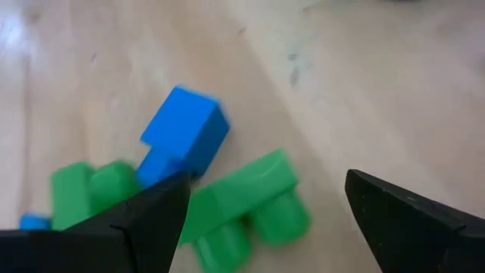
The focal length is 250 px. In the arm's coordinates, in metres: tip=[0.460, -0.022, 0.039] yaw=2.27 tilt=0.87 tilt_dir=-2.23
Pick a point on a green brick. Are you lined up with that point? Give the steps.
Green brick: at (254, 199)
Going straight down, the gripper lands at: (267, 180)
Gap right in the image ~ -0.005 m
Gap up in the image ~ -0.010 m
Image right, in the arm's axes = (cos(yaw), sin(yaw)) = (cos(2.27), sin(2.27)) = (-0.644, 0.765)
Image up, in the arm's axes = (-sin(yaw), cos(yaw)) = (-0.765, -0.644)
Move = gap right * image right + gap up * image up = -0.005 * (-0.644, 0.765) + (-0.010) * (-0.765, -0.644) = (0.011, 0.003) m
Goal = tip + move = (0.460, -0.022) + (0.011, 0.003) = (0.471, -0.019) m
Distance to move = sqrt(0.011**2 + 0.003**2) = 0.011 m
Lined up (within 0.02 m)? 0.011 < 0.02, so yes
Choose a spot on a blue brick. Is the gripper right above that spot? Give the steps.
Blue brick: at (186, 132)
Going straight down, the gripper lands at: (267, 180)
Gap right in the image ~ -0.036 m
Gap up in the image ~ 0.021 m
Image right, in the arm's axes = (cos(yaw), sin(yaw)) = (cos(2.27), sin(2.27)) = (-0.644, 0.765)
Image up, in the arm's axes = (-sin(yaw), cos(yaw)) = (-0.765, -0.644)
Move = gap right * image right + gap up * image up = -0.036 * (-0.644, 0.765) + 0.021 * (-0.765, -0.644) = (0.007, -0.041) m
Goal = tip + move = (0.460, -0.022) + (0.007, -0.041) = (0.467, -0.063) m
Distance to move = sqrt(0.007**2 + (-0.041)**2) = 0.042 m
Lined up (within 0.02 m)? 0.042 >= 0.02, so no
